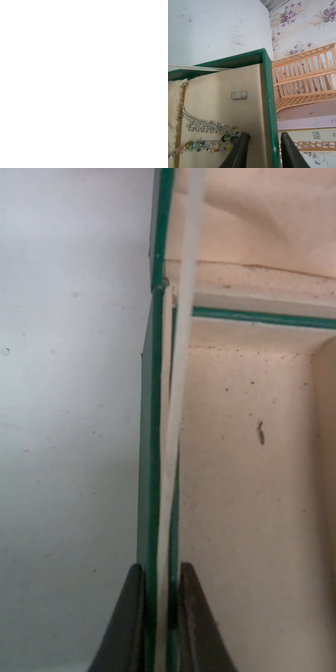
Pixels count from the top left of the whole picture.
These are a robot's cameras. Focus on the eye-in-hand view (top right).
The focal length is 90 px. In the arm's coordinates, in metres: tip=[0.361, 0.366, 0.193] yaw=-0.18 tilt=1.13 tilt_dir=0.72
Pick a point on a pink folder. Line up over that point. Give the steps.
Pink folder: at (331, 116)
Spot straight below the gripper: (263, 137)
Error right in the picture ≈ 0.148 m
Error up in the picture ≈ 0.021 m
Picture right, in the arm's axes = (cos(yaw), sin(yaw)) = (cos(-0.18), sin(-0.18)) = (0.984, -0.179)
Picture up, in the arm's axes = (-sin(yaw), cos(yaw)) = (0.179, 0.984)
Move = error right · picture right + error up · picture up = 0.148 · (0.984, -0.179) + 0.021 · (0.179, 0.984) = (0.149, -0.006) m
Goal = tip + move = (0.361, 0.366) + (0.149, -0.006) = (0.510, 0.360) m
Length of the move = √(0.149² + (-0.006)²) = 0.149 m
Lined up to begin with (within 0.02 m)? 0.149 ≥ 0.02, so no
